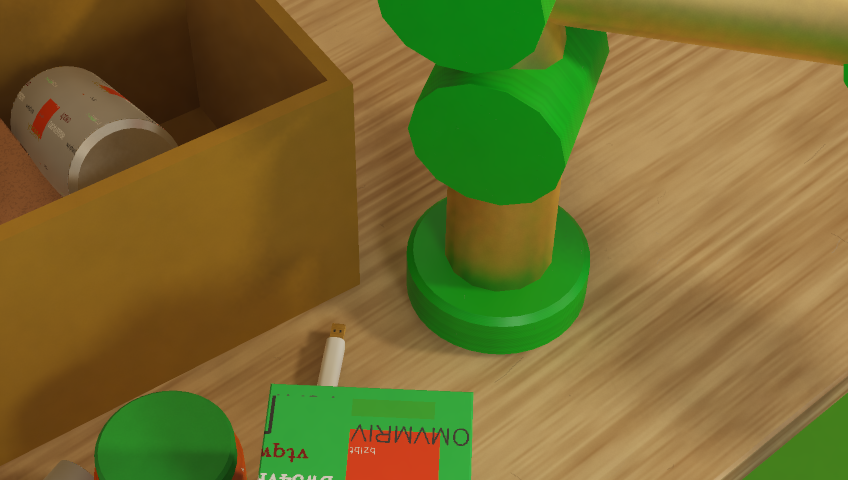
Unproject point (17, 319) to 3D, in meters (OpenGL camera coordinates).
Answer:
(-0.208, -0.041, -0.752)

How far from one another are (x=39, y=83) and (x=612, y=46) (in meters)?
0.412

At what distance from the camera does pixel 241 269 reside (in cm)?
83.3

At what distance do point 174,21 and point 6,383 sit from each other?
10.93 inches

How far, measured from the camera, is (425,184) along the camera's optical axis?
967mm

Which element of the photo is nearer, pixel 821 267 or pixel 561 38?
pixel 561 38

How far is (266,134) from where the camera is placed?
2.523ft

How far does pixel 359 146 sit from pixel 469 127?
0.816 ft

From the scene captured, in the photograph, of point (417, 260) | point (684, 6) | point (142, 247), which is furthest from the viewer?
point (417, 260)

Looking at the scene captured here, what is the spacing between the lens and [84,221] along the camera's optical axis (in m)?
0.733

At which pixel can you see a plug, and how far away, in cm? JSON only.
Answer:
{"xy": [332, 356], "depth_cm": 86.0}

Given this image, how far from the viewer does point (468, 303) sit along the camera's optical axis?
85.8 centimetres

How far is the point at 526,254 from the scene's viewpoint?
2.767ft

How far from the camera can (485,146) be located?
2.479 feet

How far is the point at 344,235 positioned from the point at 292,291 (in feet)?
0.152

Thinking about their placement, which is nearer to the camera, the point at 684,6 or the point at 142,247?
the point at 684,6

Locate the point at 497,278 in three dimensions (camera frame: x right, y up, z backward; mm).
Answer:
(43, -22, -855)

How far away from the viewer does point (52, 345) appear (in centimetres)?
78.1
